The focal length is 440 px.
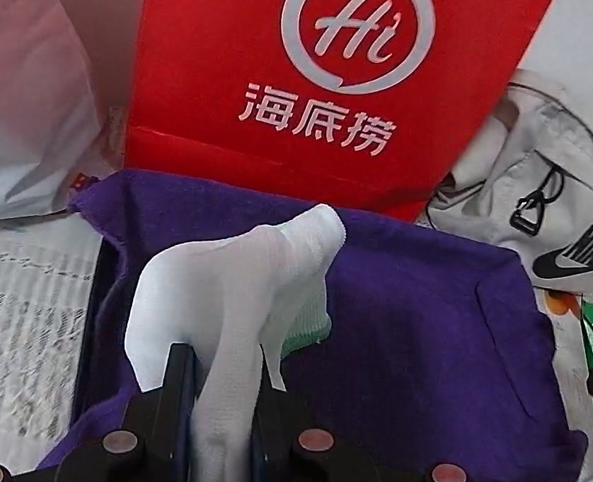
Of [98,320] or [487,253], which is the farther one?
[487,253]

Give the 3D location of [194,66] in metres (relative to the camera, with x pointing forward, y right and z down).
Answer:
(0.224, -0.054, -0.098)

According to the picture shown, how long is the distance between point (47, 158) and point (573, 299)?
1.784 ft

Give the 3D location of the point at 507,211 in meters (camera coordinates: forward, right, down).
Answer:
(0.343, 0.182, -0.025)

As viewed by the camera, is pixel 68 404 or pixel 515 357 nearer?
pixel 68 404

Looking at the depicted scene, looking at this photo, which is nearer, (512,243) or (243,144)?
(243,144)

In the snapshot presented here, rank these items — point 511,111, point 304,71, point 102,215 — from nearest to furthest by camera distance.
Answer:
point 102,215, point 304,71, point 511,111

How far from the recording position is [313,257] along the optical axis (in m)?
0.133

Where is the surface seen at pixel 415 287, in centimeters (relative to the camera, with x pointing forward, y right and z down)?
(33.0, 9.3, 3.6)

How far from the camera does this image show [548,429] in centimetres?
27.2

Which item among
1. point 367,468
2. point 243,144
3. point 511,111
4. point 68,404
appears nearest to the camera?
point 367,468

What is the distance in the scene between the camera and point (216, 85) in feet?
0.769

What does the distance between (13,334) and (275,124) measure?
19.4cm

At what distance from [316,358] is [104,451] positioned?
198 millimetres

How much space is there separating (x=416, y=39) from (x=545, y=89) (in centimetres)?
14.7

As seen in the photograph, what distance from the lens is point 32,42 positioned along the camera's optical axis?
16.5 centimetres

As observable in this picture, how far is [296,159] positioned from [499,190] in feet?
0.614

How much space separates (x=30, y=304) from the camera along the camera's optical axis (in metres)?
0.205

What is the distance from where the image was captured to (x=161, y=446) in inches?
2.81

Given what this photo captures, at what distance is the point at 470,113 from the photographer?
0.264m

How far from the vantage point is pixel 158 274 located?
4.71 inches

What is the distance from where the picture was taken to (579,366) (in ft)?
1.226

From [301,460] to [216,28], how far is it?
207 millimetres
